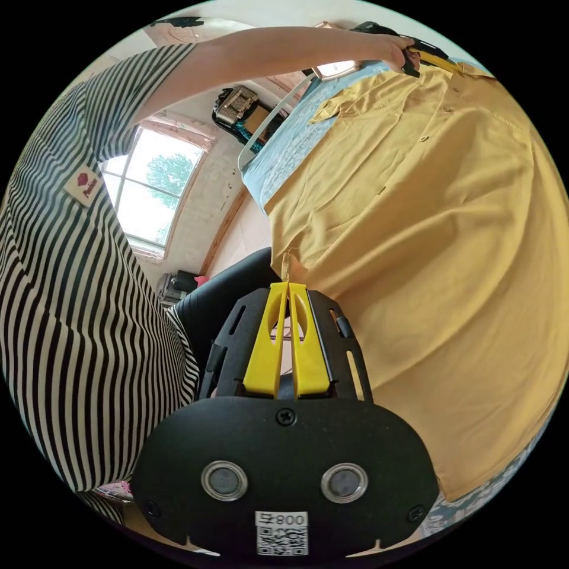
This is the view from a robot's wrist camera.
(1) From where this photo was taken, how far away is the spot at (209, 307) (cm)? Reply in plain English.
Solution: Relative to the camera, the spot at (209, 307) sits at a depth of 37.3 cm.
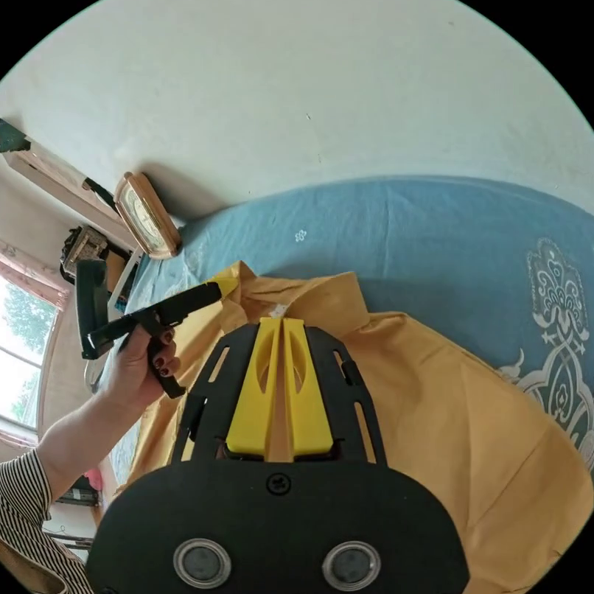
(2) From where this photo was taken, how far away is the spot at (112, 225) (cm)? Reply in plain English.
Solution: Relative to the camera, the spot at (112, 225) sits at a depth of 150.0 cm.
